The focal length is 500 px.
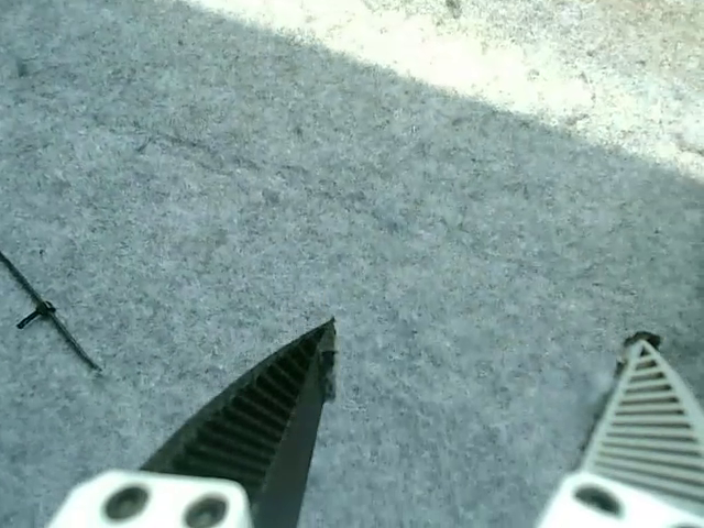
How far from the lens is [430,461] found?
18.5 centimetres

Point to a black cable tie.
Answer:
(44, 314)

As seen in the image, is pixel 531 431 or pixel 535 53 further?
pixel 535 53

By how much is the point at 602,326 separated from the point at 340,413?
0.109 meters

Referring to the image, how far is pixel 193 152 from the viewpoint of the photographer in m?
0.215

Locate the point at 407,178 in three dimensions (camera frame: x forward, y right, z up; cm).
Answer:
(21.4, 2.4, 3.6)

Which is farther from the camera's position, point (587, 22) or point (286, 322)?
point (587, 22)

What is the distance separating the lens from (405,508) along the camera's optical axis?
181mm

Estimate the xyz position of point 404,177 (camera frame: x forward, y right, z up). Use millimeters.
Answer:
(214, 23, 37)

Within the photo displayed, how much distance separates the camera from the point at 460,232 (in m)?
0.208

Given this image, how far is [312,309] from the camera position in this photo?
199mm

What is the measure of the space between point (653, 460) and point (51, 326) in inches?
7.95

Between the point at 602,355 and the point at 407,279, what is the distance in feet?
0.267

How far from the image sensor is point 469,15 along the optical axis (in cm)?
23.6

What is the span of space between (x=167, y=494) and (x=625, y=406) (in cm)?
8.2

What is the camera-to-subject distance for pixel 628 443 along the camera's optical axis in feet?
0.280

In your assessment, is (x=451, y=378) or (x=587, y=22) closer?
(x=451, y=378)

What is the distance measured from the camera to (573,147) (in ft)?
0.718
